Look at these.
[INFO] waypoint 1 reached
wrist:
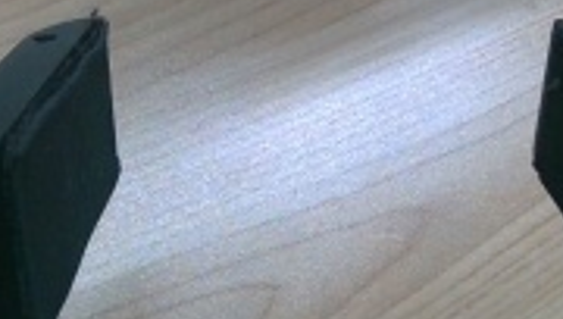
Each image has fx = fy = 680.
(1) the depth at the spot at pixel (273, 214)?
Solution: 15.3 centimetres
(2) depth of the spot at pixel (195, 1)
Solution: 17.2 centimetres
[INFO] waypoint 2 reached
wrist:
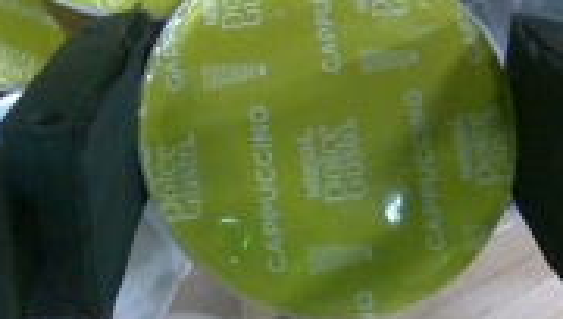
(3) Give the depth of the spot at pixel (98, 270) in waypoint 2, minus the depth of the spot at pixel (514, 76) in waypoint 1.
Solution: -9.8 centimetres
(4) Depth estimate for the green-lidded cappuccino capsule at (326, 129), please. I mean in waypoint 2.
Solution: 8.4 centimetres
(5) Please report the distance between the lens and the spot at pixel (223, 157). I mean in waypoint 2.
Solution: 8.4 centimetres
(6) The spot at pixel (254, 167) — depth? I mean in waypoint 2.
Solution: 8.4 centimetres
